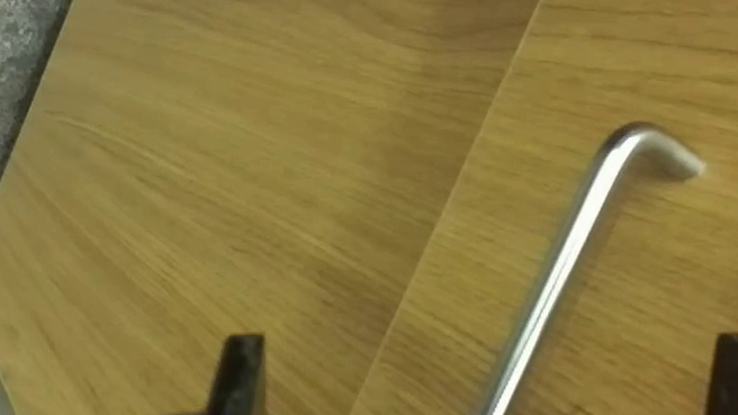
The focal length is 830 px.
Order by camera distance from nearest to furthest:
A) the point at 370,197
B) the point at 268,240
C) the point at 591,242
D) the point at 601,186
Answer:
the point at 601,186 → the point at 591,242 → the point at 370,197 → the point at 268,240

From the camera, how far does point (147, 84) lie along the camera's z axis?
0.545 m

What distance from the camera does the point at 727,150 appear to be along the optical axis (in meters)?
0.210

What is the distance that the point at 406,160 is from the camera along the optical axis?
0.320 metres

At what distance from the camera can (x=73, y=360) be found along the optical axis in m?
0.493

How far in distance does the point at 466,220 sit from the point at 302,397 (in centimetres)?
10.2

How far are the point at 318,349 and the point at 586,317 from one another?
0.128m

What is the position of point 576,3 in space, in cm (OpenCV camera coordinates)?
(6.4, -6.3, 26.4)

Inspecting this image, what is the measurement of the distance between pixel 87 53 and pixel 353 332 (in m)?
0.457

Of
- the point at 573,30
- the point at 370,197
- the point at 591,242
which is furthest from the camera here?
the point at 370,197

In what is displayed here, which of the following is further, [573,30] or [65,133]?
[65,133]

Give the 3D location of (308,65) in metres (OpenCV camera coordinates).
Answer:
(-0.029, -0.067, 0.397)

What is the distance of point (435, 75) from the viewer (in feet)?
1.057

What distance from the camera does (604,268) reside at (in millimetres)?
224

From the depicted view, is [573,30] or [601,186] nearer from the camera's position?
[601,186]

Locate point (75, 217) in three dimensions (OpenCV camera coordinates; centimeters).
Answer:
(-20.7, 0.7, 57.0)

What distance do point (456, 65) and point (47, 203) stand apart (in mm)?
423

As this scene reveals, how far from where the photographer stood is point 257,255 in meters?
0.377

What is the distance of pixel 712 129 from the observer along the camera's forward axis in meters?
0.215

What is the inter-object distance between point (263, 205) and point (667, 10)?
20.6cm

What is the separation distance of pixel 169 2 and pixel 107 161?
0.379 ft

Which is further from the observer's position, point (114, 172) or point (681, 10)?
point (114, 172)

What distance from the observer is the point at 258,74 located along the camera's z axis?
43.1cm
